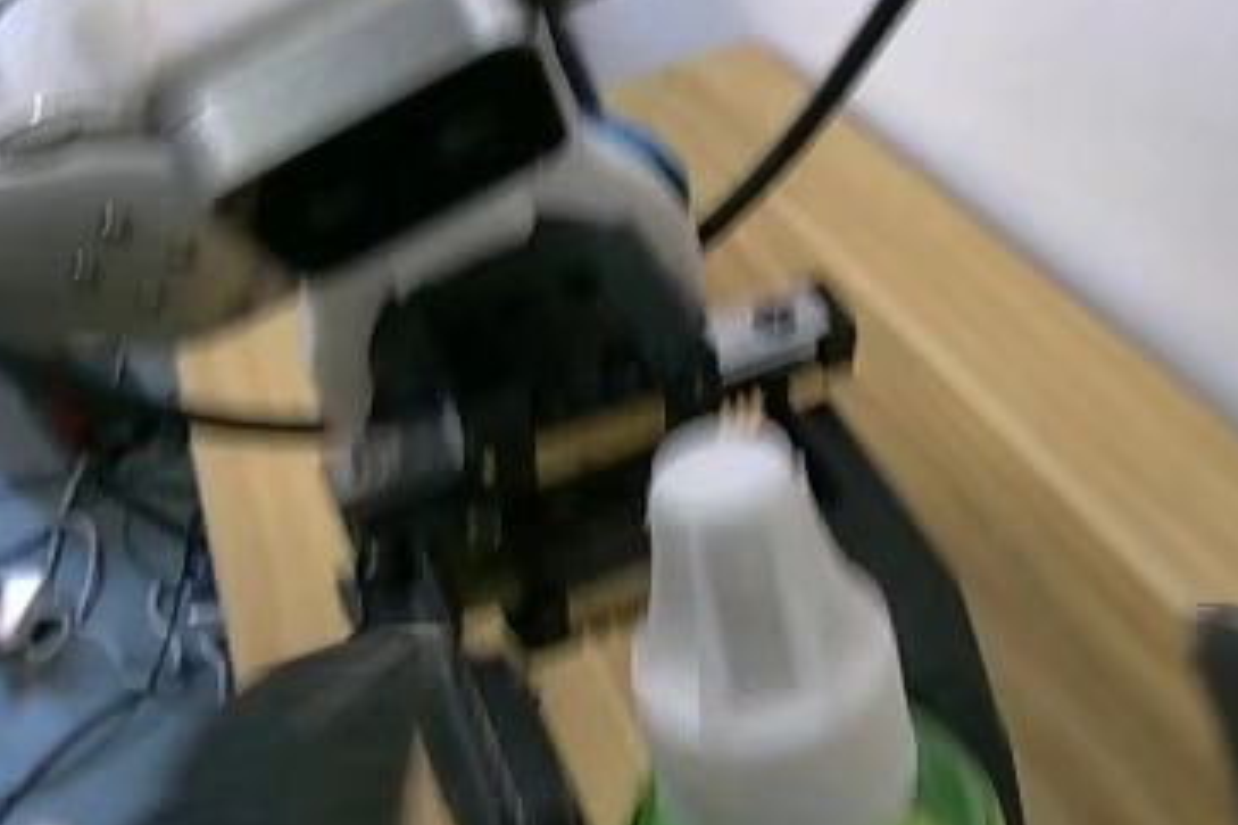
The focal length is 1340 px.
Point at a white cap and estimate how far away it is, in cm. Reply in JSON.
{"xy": [762, 669], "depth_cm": 11.8}
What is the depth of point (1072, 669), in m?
0.342
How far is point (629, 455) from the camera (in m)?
0.188
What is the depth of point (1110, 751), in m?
0.324
